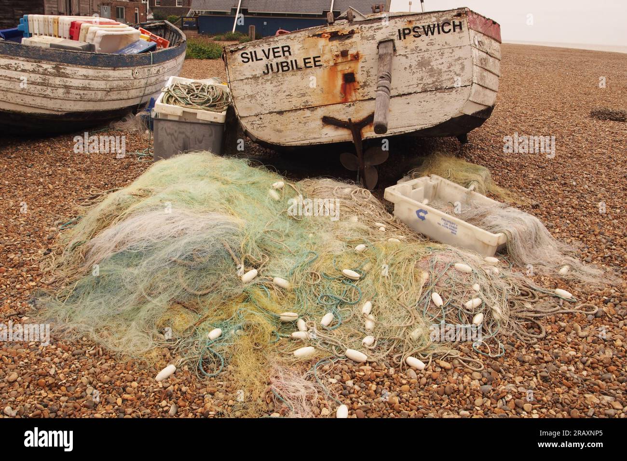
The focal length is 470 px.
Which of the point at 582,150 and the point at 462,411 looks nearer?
the point at 462,411

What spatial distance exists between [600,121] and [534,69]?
9554 mm

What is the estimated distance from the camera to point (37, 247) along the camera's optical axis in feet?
15.9

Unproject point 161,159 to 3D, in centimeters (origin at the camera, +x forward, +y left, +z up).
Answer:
(598, 192, 89)

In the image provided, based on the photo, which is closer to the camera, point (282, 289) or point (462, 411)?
point (462, 411)

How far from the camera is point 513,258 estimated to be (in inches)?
183

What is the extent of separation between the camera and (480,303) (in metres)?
3.85

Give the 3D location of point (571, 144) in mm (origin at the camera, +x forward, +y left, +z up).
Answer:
(8320, -4539, 1505)

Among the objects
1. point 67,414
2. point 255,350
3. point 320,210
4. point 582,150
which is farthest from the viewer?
point 582,150

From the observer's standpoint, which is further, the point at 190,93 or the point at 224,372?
the point at 190,93

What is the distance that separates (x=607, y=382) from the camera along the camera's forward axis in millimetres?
3256

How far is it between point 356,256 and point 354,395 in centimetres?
152

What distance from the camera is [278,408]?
3.03 meters

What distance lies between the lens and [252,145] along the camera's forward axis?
318 inches

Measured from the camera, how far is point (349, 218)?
5.00m

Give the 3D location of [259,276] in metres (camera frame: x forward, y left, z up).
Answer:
(4.02, 0.46, -0.39)

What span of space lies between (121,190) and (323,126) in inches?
99.4

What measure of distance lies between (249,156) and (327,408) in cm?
483

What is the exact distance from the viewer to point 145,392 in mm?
3184

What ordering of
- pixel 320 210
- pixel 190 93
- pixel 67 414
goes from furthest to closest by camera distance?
pixel 190 93 > pixel 320 210 > pixel 67 414

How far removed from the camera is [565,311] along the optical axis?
3.96m

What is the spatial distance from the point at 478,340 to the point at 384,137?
3389mm
